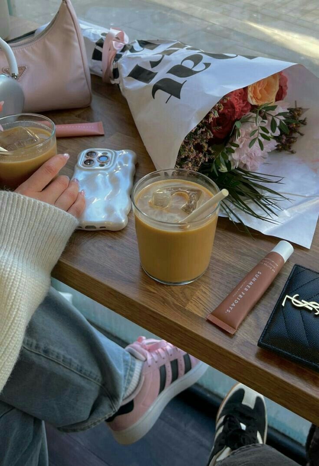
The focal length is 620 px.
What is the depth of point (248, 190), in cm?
72.9
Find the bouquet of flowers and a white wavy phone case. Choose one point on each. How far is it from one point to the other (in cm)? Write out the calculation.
Bouquet of flowers: pixel (244, 143), depth ≈ 73.3 cm
White wavy phone case: pixel (106, 187), depth ≈ 73.0 cm
Difference in the image plane ≈ 17.2 cm
Depth difference = 73.3 - 73.0 = 0.3 cm
Distance = √(difference in the image plane² + depth difference²) = √(17.2² + 0.3²) = 17.2 cm
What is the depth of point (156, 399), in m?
0.976
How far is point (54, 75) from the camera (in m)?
0.839
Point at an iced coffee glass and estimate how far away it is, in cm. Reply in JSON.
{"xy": [168, 226], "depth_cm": 58.7}
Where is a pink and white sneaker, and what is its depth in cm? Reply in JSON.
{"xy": [154, 386], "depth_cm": 96.9}
